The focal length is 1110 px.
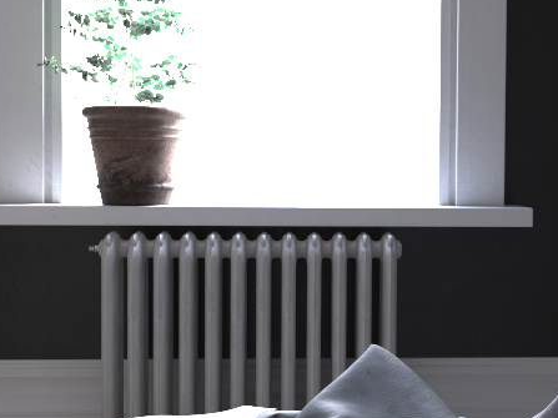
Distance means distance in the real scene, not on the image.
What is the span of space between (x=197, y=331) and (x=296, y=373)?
0.40 metres

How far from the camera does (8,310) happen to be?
4.20 m

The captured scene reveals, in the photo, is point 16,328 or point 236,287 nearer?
point 236,287

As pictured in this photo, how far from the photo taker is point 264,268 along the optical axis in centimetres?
379

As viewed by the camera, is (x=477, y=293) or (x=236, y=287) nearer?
(x=236, y=287)

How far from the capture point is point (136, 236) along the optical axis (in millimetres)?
3826

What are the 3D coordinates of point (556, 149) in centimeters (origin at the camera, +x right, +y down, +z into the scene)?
(105, -23, 413)

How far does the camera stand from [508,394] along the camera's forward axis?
416 centimetres

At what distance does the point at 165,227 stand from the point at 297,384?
77 centimetres

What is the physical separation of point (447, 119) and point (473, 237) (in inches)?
18.6

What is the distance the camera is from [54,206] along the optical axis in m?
3.89

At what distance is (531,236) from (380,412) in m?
2.89

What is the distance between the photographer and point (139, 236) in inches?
152

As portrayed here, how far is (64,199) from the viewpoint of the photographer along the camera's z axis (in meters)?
4.10

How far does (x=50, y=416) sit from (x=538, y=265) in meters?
1.91

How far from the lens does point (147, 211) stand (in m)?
3.88

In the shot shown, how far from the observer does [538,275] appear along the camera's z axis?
4157 mm

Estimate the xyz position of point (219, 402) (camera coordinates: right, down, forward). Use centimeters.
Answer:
(-21, 68, 393)

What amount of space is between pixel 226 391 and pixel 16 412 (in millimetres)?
769

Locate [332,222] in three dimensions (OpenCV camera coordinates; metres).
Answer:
(0.19, 0.05, 3.87)

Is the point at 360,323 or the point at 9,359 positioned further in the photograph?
the point at 9,359
